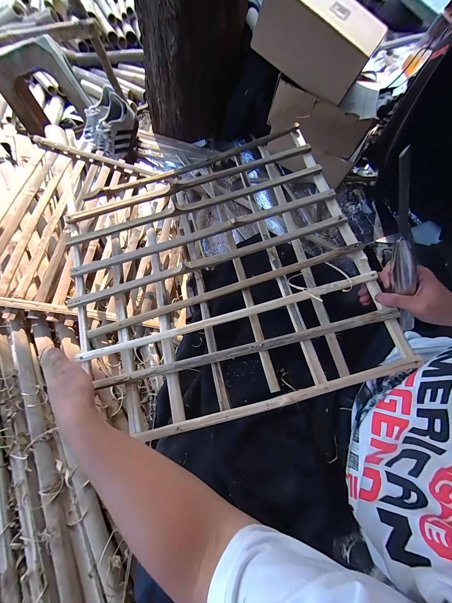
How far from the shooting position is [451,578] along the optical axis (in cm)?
13.2

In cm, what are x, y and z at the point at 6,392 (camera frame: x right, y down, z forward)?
(-44.7, 18.4, 42.3)

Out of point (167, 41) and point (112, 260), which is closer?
point (112, 260)

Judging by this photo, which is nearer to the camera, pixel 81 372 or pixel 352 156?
pixel 81 372

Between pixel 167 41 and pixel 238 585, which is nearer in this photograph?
pixel 238 585

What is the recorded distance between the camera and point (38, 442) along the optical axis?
15.97 inches

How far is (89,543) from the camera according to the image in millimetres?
390

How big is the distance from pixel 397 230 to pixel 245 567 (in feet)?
3.027

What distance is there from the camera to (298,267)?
367mm

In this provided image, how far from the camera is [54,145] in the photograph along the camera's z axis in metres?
0.612

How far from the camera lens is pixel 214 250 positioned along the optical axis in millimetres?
649

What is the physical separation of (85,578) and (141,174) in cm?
93.6

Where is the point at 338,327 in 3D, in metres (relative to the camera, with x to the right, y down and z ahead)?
(0.176, 0.041, 0.327)

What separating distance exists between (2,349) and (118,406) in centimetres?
26.7

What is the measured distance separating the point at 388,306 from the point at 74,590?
0.719m

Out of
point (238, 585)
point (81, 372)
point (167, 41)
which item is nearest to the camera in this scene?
point (238, 585)

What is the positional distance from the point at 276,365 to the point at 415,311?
0.253 m

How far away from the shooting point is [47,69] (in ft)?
3.028

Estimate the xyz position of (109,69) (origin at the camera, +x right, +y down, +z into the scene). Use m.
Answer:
(-0.698, -1.394, 1.253)

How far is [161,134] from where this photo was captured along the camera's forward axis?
78.8 centimetres

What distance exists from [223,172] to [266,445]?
20.60 inches

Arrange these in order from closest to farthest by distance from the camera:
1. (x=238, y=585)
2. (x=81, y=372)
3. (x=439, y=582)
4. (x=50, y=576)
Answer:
(x=439, y=582), (x=238, y=585), (x=81, y=372), (x=50, y=576)

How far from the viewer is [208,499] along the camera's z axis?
242mm
